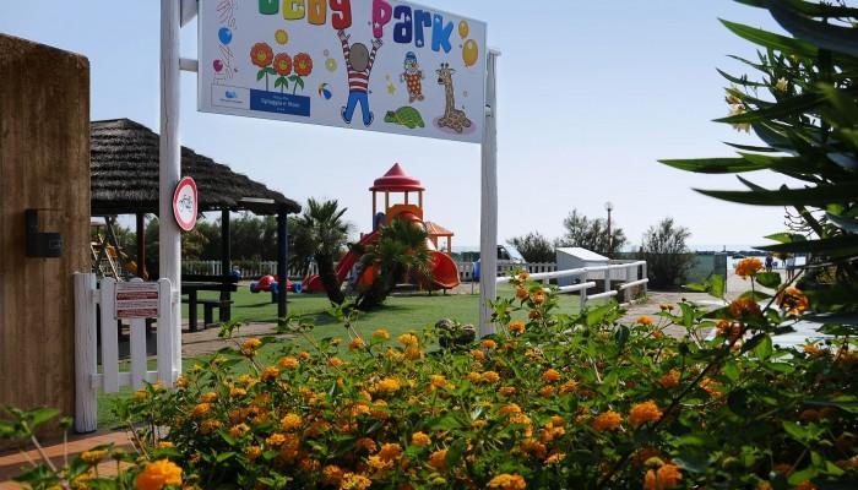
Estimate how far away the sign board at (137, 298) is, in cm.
546.5
